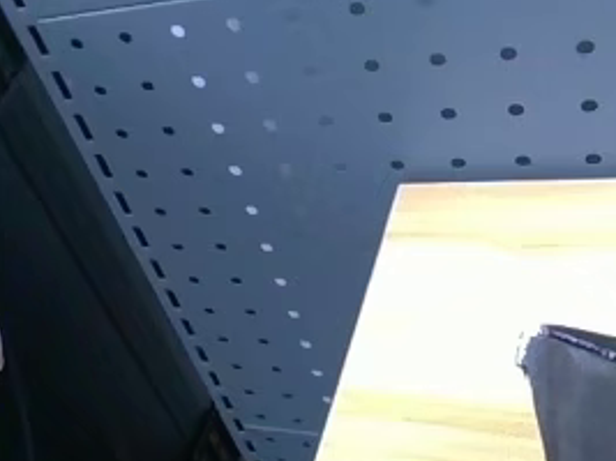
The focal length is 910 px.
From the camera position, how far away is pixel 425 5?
349mm

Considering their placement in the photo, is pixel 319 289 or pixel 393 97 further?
pixel 319 289

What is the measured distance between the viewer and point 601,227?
359 mm

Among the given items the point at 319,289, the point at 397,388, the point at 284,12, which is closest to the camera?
the point at 397,388

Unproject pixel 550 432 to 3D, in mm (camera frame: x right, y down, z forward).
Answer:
(27, 23, 105)

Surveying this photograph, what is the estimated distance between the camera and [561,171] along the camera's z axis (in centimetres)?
38.1

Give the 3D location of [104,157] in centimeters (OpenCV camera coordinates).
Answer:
(-10.8, -3.9, 48.0)

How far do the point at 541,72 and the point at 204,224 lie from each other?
20.7 cm

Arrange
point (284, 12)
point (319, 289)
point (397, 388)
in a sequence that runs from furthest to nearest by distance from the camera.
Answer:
point (319, 289), point (284, 12), point (397, 388)

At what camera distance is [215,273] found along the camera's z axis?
1.723ft

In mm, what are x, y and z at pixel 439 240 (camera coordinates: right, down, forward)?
(52, 5, 378)

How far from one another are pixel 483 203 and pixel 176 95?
0.483 ft

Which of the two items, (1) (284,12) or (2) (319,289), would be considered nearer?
(1) (284,12)

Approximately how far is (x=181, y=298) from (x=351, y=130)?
0.654ft

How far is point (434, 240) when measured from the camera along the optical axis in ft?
1.244

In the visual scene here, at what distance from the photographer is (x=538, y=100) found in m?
0.361

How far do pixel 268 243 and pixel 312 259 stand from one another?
25 mm

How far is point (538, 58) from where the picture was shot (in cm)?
34.9

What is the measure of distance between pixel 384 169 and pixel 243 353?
0.210 meters

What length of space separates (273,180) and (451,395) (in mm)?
166

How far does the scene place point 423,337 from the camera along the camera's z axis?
341mm

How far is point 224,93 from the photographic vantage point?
413mm

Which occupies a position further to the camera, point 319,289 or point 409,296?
point 319,289
